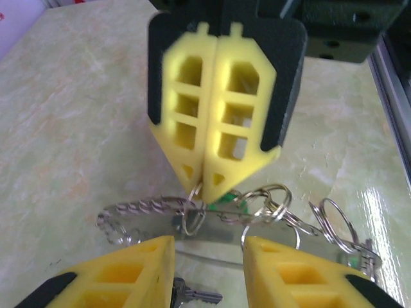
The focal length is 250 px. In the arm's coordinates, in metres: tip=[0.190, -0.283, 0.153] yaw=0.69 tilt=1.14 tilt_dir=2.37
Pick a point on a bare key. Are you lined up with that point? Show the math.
Bare key: at (196, 296)
Going straight down, the gripper lands at: (248, 285)
Error right in the picture ≈ -0.044 m
Error up in the picture ≈ -0.008 m
Picture right, in the arm's axes = (cos(yaw), sin(yaw)) = (cos(0.69), sin(0.69)) = (0.771, 0.637)
Picture up, in the arm's axes = (-sin(yaw), cos(yaw)) = (-0.637, 0.771)
Move = error right × picture right + error up × picture up = -0.044 × (0.771, 0.637) + (-0.008) × (-0.637, 0.771) = (-0.029, -0.034) m
New position = tip + move = (0.190, -0.283) + (-0.029, -0.034) = (0.161, -0.317) m
Length of the move = √((-0.029)² + (-0.034)²) = 0.045 m
Lined up (within 0.02 m)? 0.045 ≥ 0.02, so no
